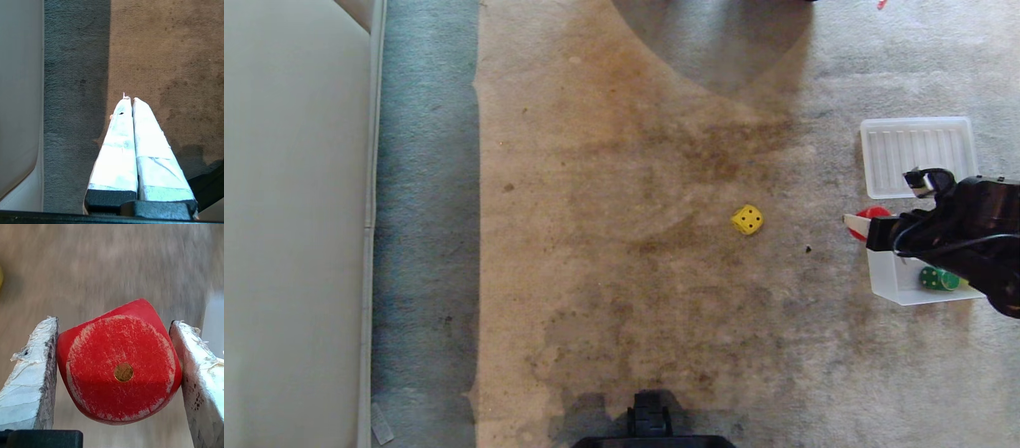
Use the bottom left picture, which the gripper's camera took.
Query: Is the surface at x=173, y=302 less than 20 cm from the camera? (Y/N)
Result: N.
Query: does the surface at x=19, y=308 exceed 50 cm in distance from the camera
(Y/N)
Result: N.
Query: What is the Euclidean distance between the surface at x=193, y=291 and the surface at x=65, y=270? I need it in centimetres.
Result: 15.5 cm.
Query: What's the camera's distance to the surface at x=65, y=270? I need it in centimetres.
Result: 25.5 cm.
